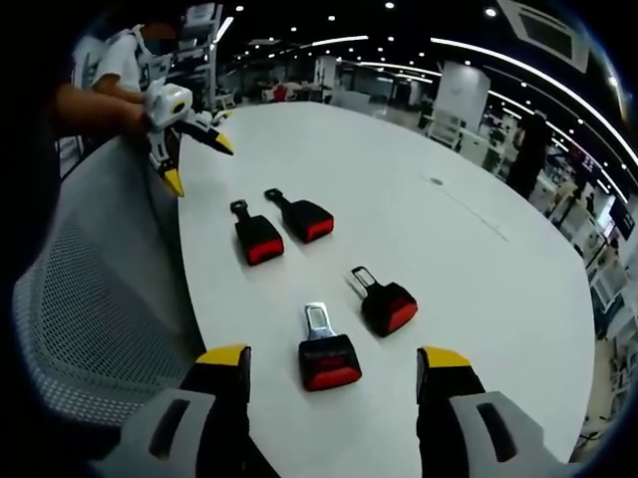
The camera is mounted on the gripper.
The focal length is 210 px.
The spot at pixel <419, 82> is at a depth of 360.0 cm.
The depth of the spot at pixel <329, 69> is 396.4 cm.
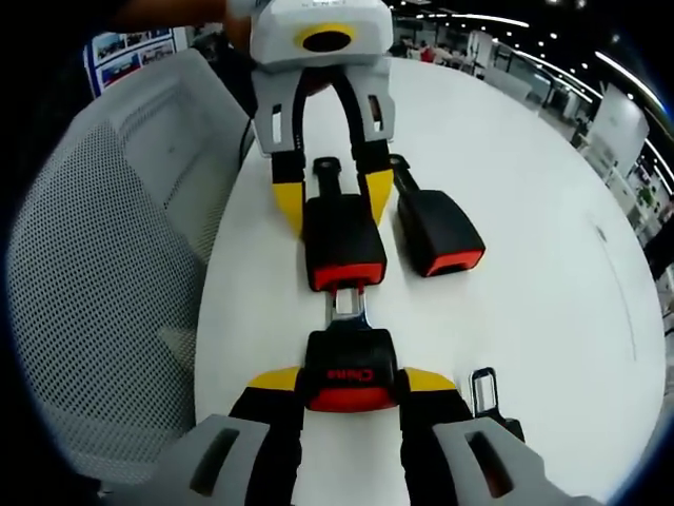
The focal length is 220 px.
The spot at pixel <479, 200> is at a depth of 21.5 cm.
The depth of the spot at pixel <262, 329> is 14.3 cm.
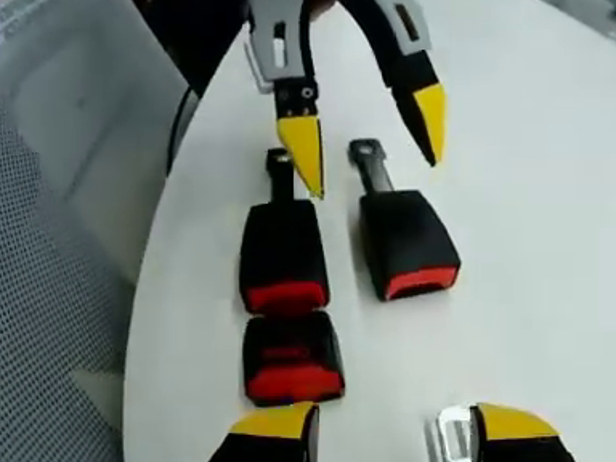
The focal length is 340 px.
The spot at pixel <496, 193> is at a depth of 25.8 cm.
The depth of the spot at pixel <190, 414> is 17.2 cm.
